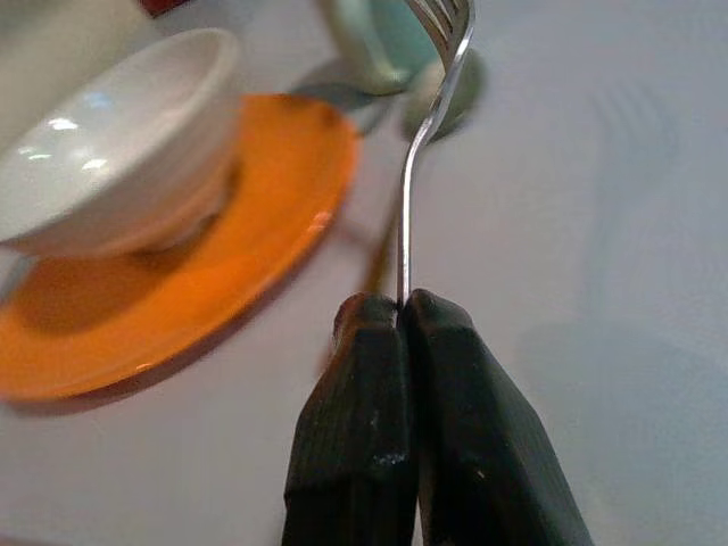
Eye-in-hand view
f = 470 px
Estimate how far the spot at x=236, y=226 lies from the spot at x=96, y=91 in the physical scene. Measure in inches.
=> 5 inches
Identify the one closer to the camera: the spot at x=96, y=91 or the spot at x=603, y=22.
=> The spot at x=603, y=22
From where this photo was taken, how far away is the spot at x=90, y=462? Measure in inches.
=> 7 inches
